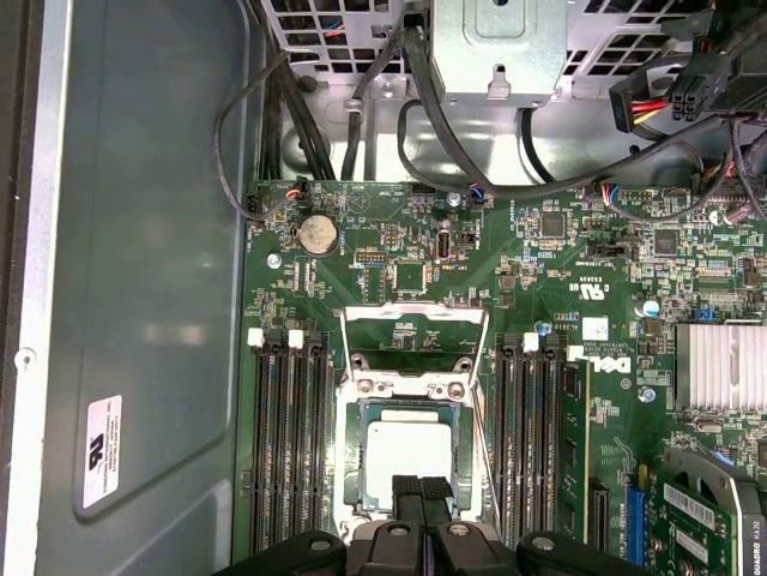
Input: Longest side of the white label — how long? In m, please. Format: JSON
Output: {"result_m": 0.031}
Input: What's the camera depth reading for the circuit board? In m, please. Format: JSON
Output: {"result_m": 0.251}
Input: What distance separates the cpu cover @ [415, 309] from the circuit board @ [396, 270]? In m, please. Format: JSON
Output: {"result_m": 0.023}
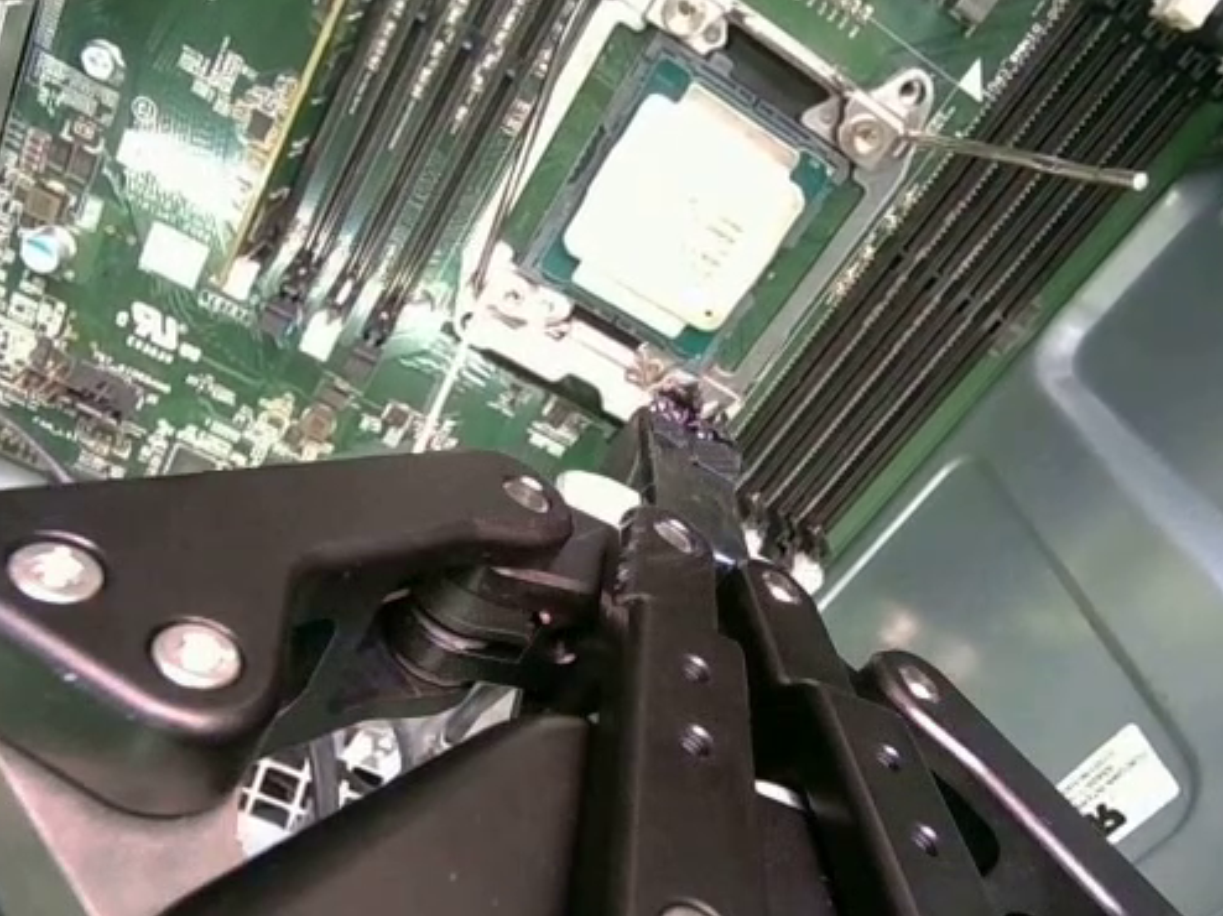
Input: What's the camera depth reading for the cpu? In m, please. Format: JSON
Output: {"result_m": 0.212}
